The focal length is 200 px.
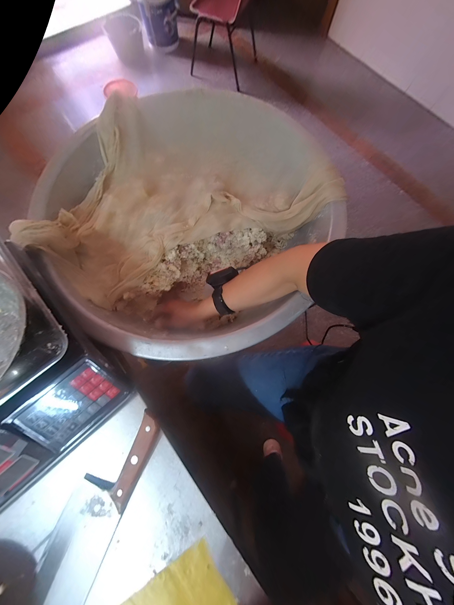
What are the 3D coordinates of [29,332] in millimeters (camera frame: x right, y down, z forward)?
(-262, 40, 266)

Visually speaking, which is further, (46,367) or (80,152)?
(80,152)

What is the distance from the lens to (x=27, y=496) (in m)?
0.325

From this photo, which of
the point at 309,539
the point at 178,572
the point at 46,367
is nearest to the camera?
the point at 46,367

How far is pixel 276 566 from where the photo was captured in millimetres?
581

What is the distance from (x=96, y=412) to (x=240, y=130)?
2.280 feet

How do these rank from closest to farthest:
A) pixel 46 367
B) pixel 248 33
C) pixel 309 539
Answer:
pixel 46 367, pixel 309 539, pixel 248 33

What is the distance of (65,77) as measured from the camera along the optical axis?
65.54 inches

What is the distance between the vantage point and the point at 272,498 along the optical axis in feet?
2.471

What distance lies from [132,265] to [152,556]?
0.474 meters

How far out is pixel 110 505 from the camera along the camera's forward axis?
30.2 cm

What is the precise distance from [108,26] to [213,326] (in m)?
2.449

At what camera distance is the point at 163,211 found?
1.489ft

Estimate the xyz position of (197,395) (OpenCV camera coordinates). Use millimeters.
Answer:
(-141, 436, 943)

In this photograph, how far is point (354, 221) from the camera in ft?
4.230

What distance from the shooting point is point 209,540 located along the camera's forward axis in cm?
29.4

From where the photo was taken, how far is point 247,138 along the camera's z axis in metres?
0.523

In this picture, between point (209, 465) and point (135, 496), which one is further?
point (209, 465)

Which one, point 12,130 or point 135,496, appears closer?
point 135,496

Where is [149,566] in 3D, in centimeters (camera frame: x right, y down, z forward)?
(-11.2, 38.2, 28.9)

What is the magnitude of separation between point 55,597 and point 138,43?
2.847m

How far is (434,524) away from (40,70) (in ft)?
9.650

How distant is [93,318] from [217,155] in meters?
0.515
